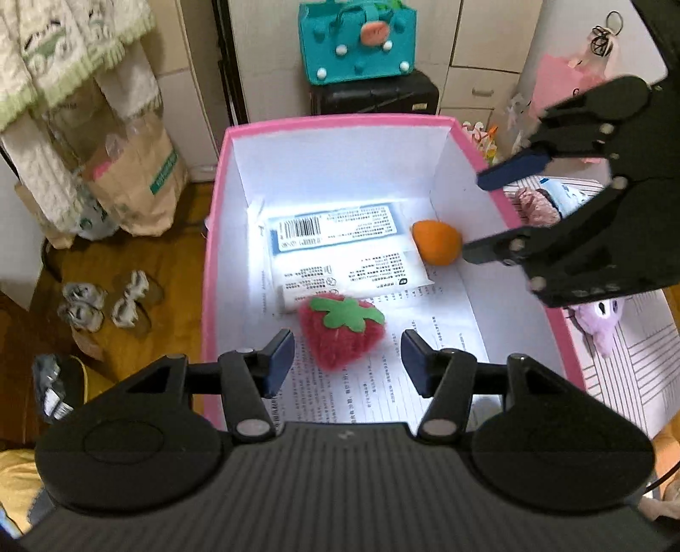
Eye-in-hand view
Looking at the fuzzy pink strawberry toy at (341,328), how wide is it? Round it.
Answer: ~6 centimetres
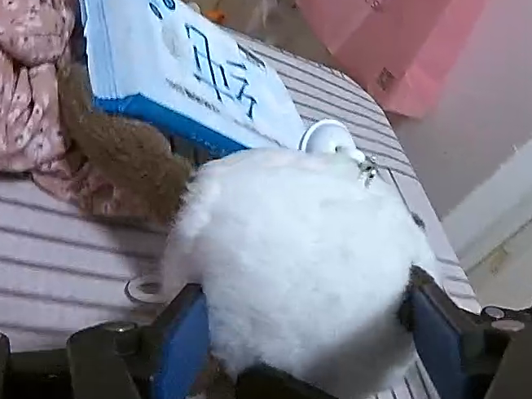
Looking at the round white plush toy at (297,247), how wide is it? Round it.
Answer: ~6 centimetres
